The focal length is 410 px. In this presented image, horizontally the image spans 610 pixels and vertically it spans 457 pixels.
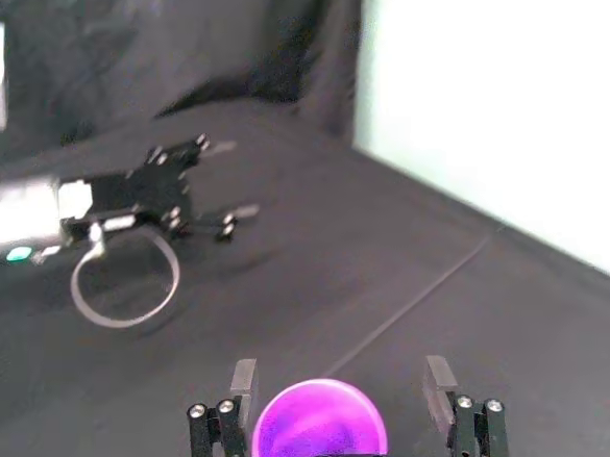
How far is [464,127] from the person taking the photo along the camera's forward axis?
793 millimetres

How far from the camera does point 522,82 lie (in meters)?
0.673

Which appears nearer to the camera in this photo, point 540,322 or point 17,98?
point 540,322

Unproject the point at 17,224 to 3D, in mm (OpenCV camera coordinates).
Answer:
(-209, -3, 300)

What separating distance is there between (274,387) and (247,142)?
1.474ft

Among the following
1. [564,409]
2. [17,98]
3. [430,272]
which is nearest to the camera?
[564,409]

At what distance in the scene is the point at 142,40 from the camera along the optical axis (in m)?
0.687

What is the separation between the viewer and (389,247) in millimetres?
465

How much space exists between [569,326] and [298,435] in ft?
0.934

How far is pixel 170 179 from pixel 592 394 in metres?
0.387

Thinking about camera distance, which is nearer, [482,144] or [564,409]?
[564,409]

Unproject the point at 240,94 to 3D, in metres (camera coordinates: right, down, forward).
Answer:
(-0.127, -0.264, 0.817)

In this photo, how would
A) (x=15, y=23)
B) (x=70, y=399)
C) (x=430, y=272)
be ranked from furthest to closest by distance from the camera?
(x=15, y=23) > (x=430, y=272) > (x=70, y=399)

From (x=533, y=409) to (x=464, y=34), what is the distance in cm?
64.2

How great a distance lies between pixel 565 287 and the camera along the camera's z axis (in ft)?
1.331

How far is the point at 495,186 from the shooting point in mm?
789

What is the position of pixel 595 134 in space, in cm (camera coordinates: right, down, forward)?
(44.5, -14.4, 61.6)

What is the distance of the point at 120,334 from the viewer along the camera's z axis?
383 mm

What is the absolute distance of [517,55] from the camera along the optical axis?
0.663 meters

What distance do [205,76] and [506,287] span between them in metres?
0.626

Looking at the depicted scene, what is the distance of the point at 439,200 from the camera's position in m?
0.533

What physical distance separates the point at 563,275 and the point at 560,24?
40.8 cm

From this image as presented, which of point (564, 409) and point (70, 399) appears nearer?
point (564, 409)
